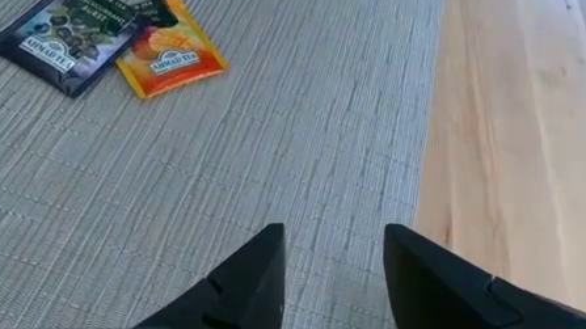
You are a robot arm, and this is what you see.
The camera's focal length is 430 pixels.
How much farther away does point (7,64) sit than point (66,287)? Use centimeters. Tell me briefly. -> Looks like 4.7 cm.
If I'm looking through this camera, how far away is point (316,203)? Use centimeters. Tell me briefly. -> Around 26.8 cm.
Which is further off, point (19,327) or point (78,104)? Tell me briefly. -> Point (78,104), by depth.
